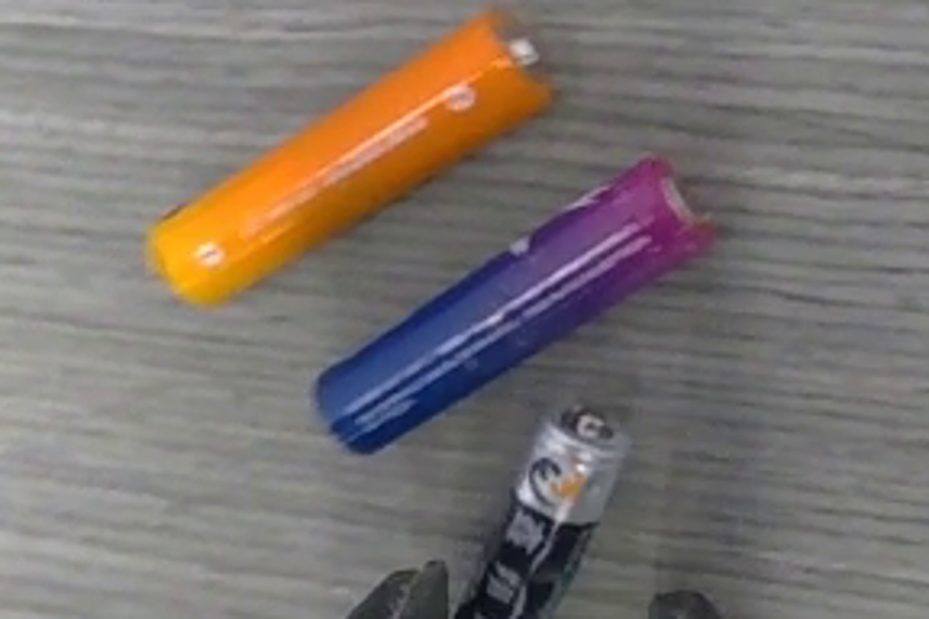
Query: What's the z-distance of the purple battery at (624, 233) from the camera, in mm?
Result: 129 mm
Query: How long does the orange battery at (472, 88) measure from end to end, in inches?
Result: 1.7 in
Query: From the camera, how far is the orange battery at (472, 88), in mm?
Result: 128 mm
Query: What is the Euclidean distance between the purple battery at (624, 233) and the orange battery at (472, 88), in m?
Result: 0.019 m
